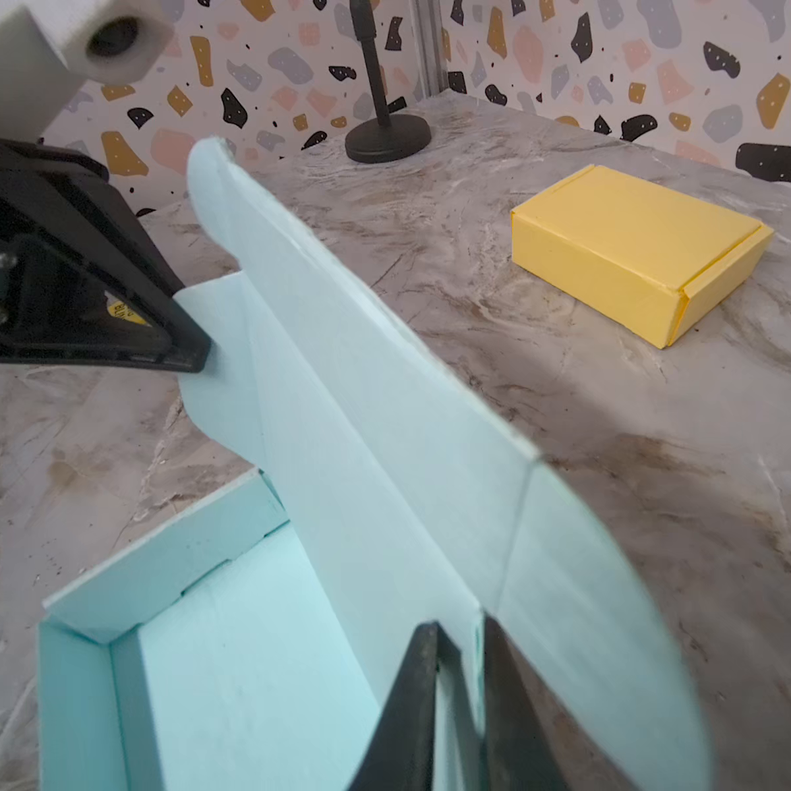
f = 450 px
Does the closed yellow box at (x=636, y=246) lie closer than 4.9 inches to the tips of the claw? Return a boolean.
false
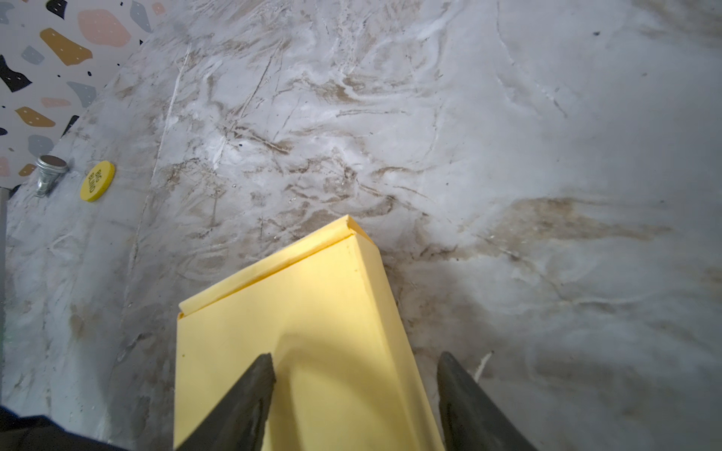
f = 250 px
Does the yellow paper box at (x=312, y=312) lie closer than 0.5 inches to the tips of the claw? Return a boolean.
false
